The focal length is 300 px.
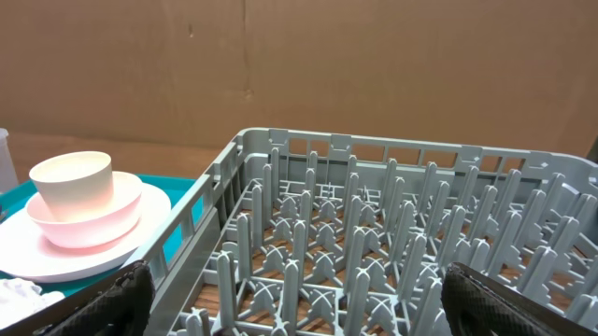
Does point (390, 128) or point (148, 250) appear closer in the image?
point (148, 250)

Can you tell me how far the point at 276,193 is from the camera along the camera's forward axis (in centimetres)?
44.0

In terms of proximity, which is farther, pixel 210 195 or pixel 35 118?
pixel 35 118

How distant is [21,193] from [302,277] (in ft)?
1.410

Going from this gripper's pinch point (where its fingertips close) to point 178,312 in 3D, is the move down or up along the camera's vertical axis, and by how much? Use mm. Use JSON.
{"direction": "down", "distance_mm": 94}

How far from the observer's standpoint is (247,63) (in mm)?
563

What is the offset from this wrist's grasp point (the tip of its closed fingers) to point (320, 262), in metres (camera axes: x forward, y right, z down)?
(0.216, 0.026, 0.064)

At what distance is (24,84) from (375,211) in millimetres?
757

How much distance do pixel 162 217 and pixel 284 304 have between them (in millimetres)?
213

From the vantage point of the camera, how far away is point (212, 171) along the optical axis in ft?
1.117

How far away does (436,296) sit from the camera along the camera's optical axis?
0.247m

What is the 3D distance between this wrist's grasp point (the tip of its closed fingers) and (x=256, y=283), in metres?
0.229

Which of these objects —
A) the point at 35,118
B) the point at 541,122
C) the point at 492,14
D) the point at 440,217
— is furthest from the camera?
the point at 35,118

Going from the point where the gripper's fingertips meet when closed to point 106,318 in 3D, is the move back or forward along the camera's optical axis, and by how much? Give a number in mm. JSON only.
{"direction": "back", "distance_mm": 21}

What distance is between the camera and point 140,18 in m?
0.548

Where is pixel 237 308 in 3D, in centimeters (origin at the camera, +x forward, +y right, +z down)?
(26.4, -5.1, 12.4)

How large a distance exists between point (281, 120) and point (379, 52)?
0.219 metres

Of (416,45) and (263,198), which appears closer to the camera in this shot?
(263,198)

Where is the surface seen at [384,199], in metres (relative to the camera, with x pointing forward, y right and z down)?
(0.429, 0.125, 0.046)

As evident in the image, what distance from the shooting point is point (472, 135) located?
572mm

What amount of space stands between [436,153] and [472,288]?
0.438 m

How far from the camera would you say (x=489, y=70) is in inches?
20.46

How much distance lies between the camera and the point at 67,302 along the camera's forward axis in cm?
6.6

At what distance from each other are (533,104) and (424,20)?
0.819 ft

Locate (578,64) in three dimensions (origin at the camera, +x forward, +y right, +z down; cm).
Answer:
(50.0, 47.0, -16.9)

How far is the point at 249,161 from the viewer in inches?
18.34

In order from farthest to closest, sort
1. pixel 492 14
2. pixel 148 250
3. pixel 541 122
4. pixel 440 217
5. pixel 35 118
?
pixel 35 118 → pixel 541 122 → pixel 492 14 → pixel 440 217 → pixel 148 250
